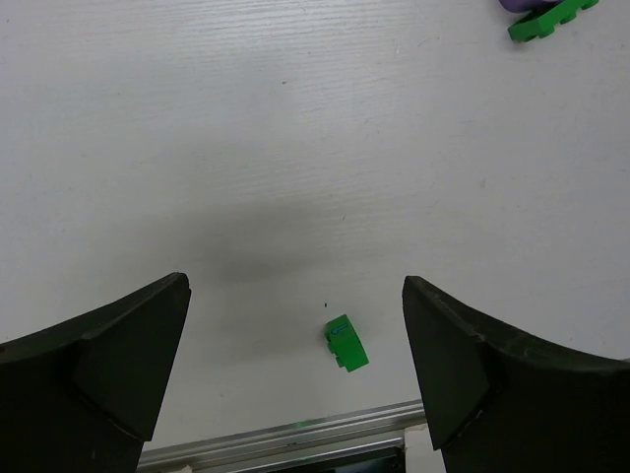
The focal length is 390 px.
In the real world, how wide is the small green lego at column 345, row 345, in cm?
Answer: 2.3
